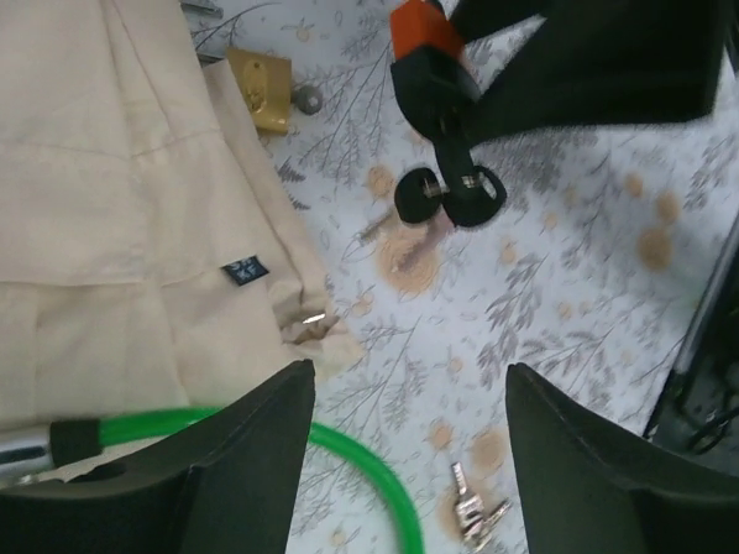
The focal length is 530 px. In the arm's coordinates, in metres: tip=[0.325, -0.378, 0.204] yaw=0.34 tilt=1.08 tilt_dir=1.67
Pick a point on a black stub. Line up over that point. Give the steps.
Black stub: at (417, 204)
Where the gripper would land: (285, 378)
Gap right in the picture ≈ 0.016 m
Gap up in the picture ≈ 0.061 m
Picture right, in the arm's axes = (cos(yaw), sin(yaw)) = (cos(0.34), sin(0.34)) = (0.943, 0.333)
Picture up, in the arm's axes = (-sin(yaw), cos(yaw)) = (-0.333, 0.943)
Move = gap right · picture right + gap up · picture up = 0.016 · (0.943, 0.333) + 0.061 · (-0.333, 0.943) = (-0.005, 0.063) m
Goal = tip + move = (0.325, -0.378) + (-0.005, 0.063) = (0.320, -0.315) m
Length of the move = √((-0.005)² + 0.063²) = 0.063 m
Lined up before the move (within 0.02 m)? 0.063 ≥ 0.02, so no
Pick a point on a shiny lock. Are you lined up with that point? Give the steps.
Shiny lock: at (260, 71)
Where the gripper would land: (285, 378)
Gap right in the picture ≈ -0.028 m
Gap up in the picture ≈ 0.181 m
Picture right, in the arm's axes = (cos(yaw), sin(yaw)) = (cos(0.34), sin(0.34)) = (0.943, 0.333)
Picture up, in the arm's axes = (-sin(yaw), cos(yaw)) = (-0.333, 0.943)
Move = gap right · picture right + gap up · picture up = -0.028 · (0.943, 0.333) + 0.181 · (-0.333, 0.943) = (-0.087, 0.161) m
Goal = tip + move = (0.325, -0.378) + (-0.087, 0.161) = (0.238, -0.217) m
Length of the move = √((-0.087)² + 0.161²) = 0.183 m
Lined up (within 0.02 m)? 0.183 ≥ 0.02, so no
